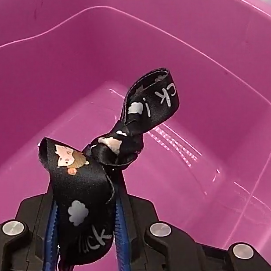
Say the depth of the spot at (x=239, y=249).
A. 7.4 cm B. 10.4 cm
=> A
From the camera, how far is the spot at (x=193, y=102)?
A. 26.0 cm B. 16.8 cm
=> A
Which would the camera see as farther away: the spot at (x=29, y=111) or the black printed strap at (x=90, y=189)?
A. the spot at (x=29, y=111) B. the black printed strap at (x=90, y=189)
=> A
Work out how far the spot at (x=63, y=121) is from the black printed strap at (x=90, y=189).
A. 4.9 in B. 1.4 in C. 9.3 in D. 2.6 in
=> C
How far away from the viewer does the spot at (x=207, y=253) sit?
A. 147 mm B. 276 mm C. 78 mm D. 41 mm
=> C
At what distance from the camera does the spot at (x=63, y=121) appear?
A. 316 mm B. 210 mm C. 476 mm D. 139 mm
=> A
